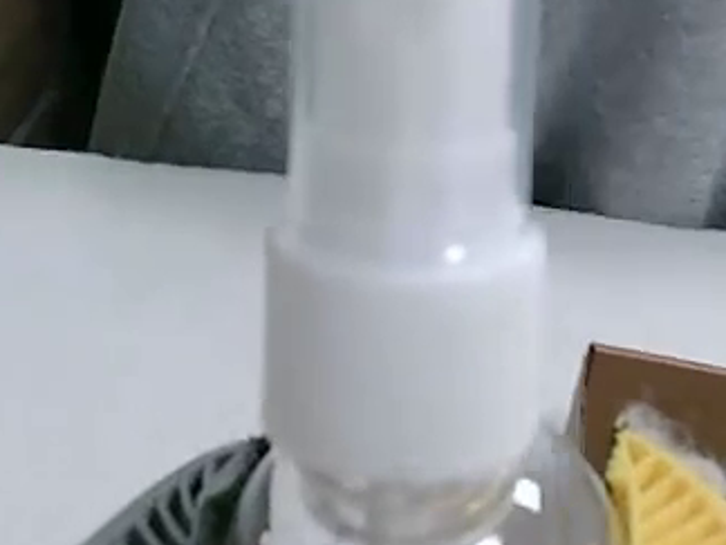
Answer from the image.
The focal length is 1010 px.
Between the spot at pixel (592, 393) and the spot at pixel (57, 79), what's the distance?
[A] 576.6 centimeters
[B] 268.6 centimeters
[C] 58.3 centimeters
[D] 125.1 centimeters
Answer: [D]
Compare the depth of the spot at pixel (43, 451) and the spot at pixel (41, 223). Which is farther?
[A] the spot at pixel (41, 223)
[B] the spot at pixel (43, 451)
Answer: [A]
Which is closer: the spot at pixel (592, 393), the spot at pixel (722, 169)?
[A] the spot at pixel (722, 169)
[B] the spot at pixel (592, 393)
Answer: [B]
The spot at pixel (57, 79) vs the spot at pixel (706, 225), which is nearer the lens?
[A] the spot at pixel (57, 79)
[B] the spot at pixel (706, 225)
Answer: [B]
